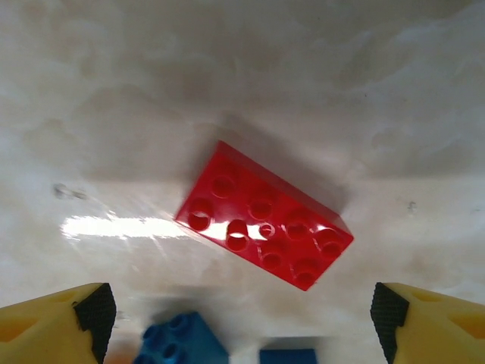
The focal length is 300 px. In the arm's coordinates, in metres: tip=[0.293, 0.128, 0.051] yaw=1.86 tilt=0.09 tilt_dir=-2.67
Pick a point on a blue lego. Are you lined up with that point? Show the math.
Blue lego: at (184, 340)
Going straight down, the gripper lands at: (245, 255)
Offset right in the image ~ -0.028 m
Offset up in the image ~ -0.048 m
Image right, in the arm's axes = (cos(yaw), sin(yaw)) = (cos(1.86), sin(1.86)) = (-0.285, 0.958)
Image up, in the arm's axes = (-sin(yaw), cos(yaw)) = (-0.958, -0.285)
Move = offset right * image right + offset up * image up = -0.028 * (-0.285, 0.958) + (-0.048) * (-0.958, -0.285) = (0.054, -0.013) m
Goal = tip + move = (0.293, 0.128) + (0.054, -0.013) = (0.347, 0.115) m
Length of the move = sqrt(0.054**2 + (-0.013)**2) = 0.056 m
Lined up (within 0.02 m)? 0.056 >= 0.02, so no
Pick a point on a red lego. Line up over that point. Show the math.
Red lego: at (239, 205)
Going straight down, the gripper lands at: (245, 255)
Offset right in the image ~ -0.002 m
Offset up in the image ~ 0.021 m
Image right, in the arm's axes = (cos(yaw), sin(yaw)) = (cos(1.86), sin(1.86)) = (-0.285, 0.958)
Image up, in the arm's axes = (-sin(yaw), cos(yaw)) = (-0.958, -0.285)
Move = offset right * image right + offset up * image up = -0.002 * (-0.285, 0.958) + 0.021 * (-0.958, -0.285) = (-0.020, -0.008) m
Goal = tip + move = (0.293, 0.128) + (-0.020, -0.008) = (0.273, 0.120) m
Length of the move = sqrt((-0.020)**2 + (-0.008)**2) = 0.022 m
Lined up to begin with (within 0.02 m)? 0.022 >= 0.02, so no
